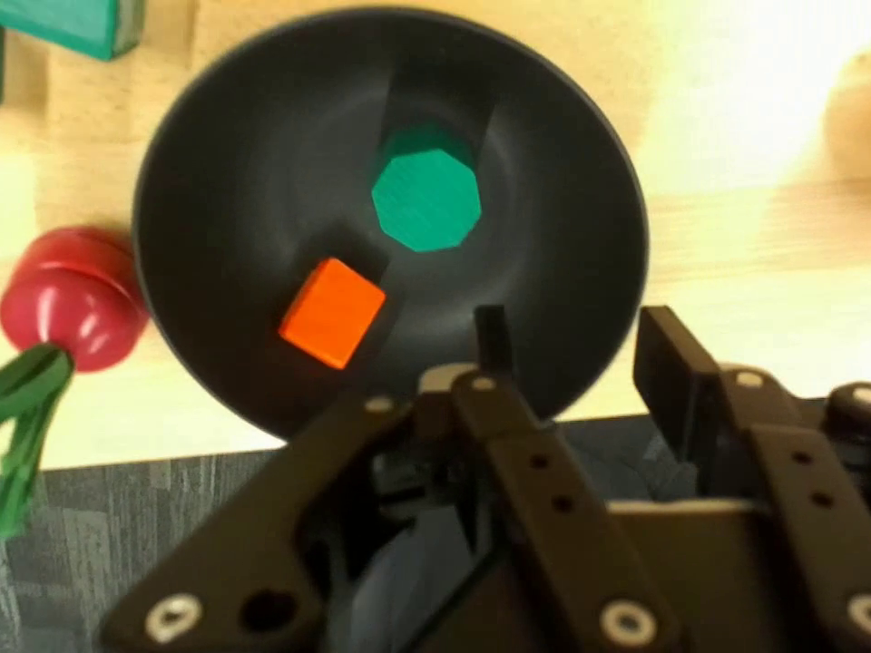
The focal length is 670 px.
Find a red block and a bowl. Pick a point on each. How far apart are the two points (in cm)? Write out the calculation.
Red block: pixel (332, 312), depth ~ 27.3 cm
Bowl: pixel (554, 245), depth ~ 26.8 cm
Gap across the image ~ 9.4 cm
Depth gap = 27.3 - 26.8 = 0.5 cm
Straight-line distance = sqrt(gap across the image**2 + depth gap**2) = sqrt(9.4**2 + 0.5**2) = 9.4 cm
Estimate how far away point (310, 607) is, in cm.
7.7
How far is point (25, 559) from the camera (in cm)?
178.9
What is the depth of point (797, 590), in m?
0.074
